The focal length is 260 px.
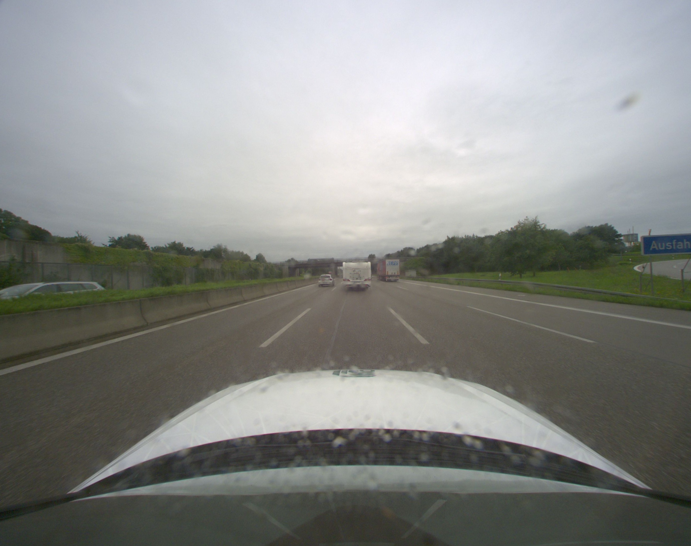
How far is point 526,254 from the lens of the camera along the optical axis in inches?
1338

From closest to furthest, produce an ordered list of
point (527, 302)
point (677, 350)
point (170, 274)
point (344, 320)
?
point (677, 350)
point (344, 320)
point (527, 302)
point (170, 274)

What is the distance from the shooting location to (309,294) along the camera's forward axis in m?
19.9

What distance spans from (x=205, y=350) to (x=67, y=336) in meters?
3.33

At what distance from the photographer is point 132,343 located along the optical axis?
5.72m

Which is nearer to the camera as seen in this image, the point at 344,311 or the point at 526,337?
the point at 526,337

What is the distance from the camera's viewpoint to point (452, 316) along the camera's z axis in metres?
8.66

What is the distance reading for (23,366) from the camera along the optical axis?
4.33 meters

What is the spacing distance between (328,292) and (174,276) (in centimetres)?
3758

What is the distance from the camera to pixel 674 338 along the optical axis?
569 cm

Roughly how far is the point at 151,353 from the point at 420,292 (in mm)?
17067

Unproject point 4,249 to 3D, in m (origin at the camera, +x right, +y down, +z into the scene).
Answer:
(-32.55, -1.99, 24.35)

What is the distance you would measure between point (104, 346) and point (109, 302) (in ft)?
6.21

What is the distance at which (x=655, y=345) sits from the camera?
5.13 meters

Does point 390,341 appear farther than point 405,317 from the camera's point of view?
No

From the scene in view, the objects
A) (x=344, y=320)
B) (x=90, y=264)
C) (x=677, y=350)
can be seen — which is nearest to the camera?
(x=677, y=350)

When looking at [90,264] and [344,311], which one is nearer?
[344,311]

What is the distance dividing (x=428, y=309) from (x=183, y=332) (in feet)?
28.2

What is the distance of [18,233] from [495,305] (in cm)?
11173

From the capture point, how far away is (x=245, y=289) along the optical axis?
15360 mm

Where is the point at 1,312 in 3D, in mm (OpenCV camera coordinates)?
(-6569, 771, 4872)

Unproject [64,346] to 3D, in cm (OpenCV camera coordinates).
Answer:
(-617, 160, 559)

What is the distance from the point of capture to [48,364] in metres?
4.40
